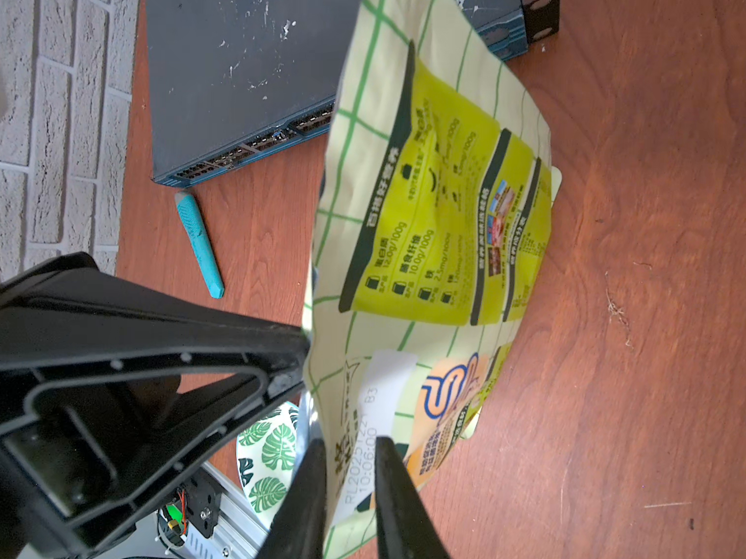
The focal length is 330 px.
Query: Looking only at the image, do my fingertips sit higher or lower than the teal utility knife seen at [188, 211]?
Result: lower
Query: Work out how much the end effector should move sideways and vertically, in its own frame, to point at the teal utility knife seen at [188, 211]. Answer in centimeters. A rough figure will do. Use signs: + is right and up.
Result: (-23, -5)
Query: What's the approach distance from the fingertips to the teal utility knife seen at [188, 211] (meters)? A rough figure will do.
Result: 0.37
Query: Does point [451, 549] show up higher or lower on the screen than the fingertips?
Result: lower
